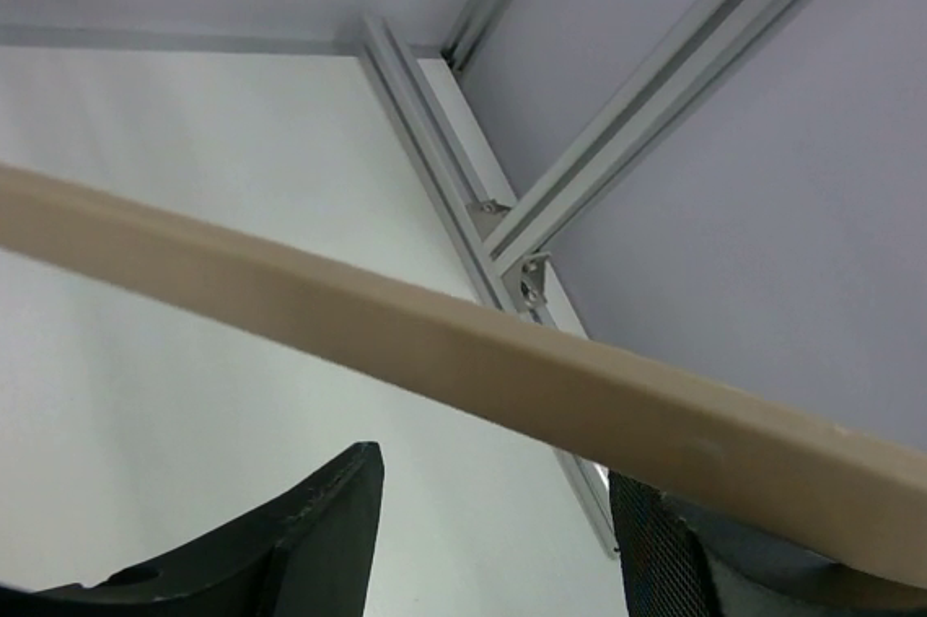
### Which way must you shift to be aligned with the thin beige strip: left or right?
Right, as far as I can tell.

